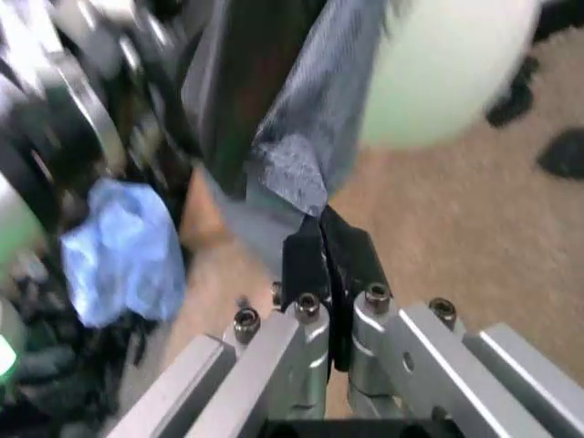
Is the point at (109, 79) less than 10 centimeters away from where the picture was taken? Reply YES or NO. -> NO
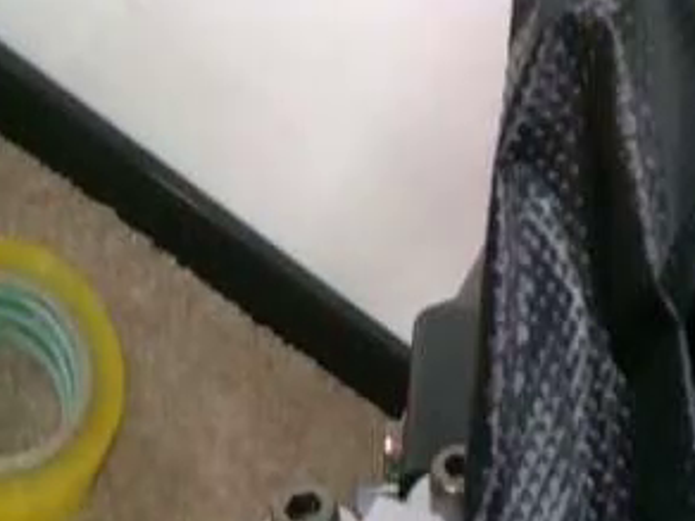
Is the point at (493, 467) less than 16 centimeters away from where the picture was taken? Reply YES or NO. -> YES
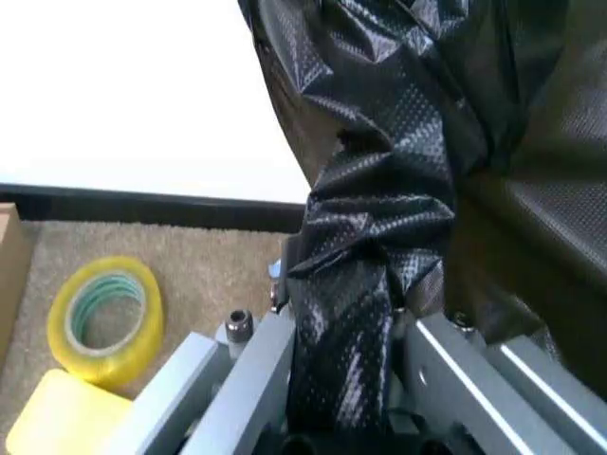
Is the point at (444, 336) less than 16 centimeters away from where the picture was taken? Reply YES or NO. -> YES
